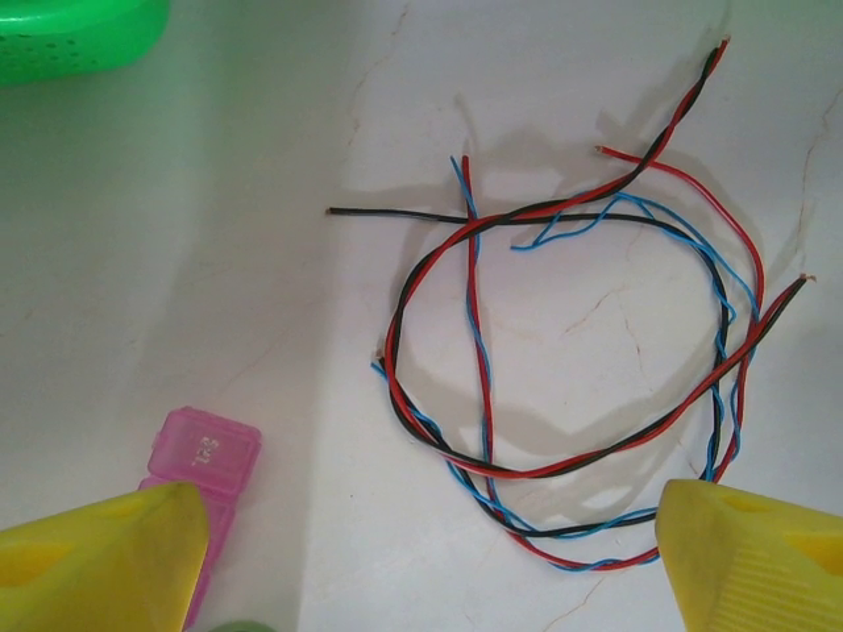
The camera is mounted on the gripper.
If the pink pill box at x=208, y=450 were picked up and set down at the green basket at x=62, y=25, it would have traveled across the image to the left.
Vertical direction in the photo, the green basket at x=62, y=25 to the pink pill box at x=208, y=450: down.
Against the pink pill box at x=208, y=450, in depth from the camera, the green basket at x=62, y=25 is closer.
